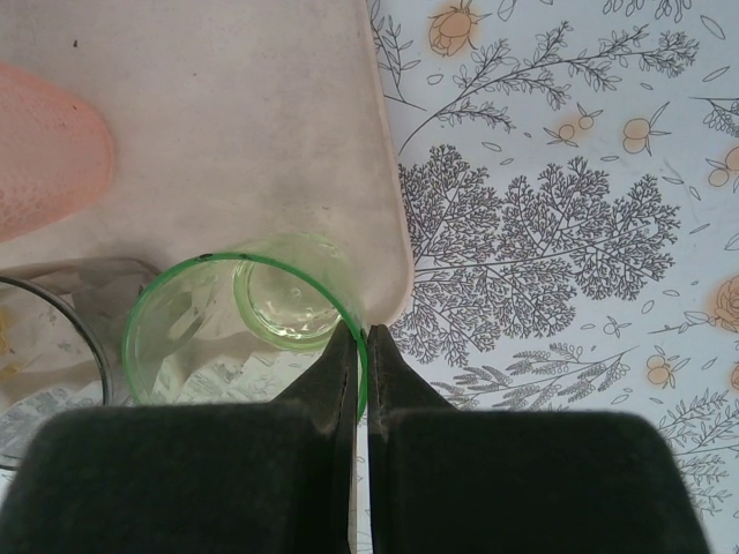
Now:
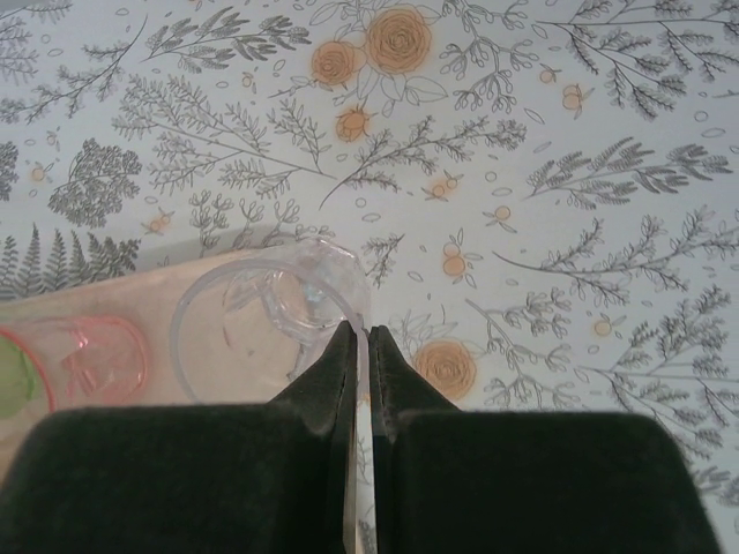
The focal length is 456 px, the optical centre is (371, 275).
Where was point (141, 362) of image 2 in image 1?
out of view
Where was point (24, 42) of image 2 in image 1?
out of view
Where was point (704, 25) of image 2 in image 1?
out of view
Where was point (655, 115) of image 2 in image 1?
out of view
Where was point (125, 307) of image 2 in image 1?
out of view
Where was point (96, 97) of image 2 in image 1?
out of view
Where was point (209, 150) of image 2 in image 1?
out of view
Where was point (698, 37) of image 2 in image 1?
out of view
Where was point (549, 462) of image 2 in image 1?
on the gripper
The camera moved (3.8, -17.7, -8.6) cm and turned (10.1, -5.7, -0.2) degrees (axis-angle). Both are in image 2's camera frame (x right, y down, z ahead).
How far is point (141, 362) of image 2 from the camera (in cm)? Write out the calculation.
Same point in image 1: out of view, so can't triangulate
Depth by eye ~ 30.4 cm
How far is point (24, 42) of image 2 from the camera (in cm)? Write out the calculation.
Same point in image 1: out of view, so can't triangulate
Depth by eye ~ 30.7 cm
